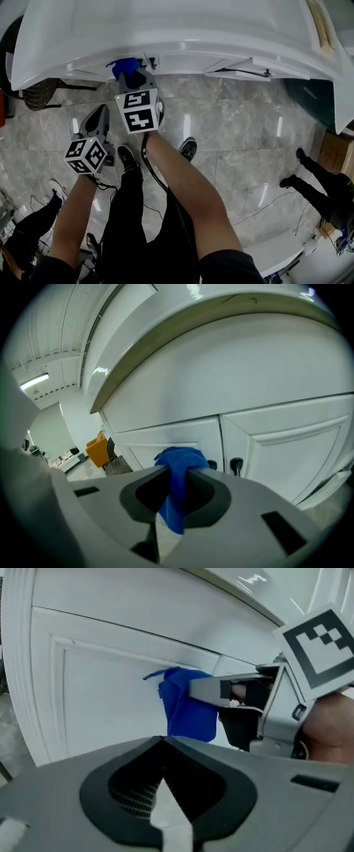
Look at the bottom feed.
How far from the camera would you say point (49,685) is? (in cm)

17.6 cm.

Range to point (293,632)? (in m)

0.089 m.

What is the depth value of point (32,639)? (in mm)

121 mm.

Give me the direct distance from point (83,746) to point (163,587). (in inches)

13.7 in.

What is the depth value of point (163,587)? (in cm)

13.5 cm.

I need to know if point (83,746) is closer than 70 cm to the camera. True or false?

True.

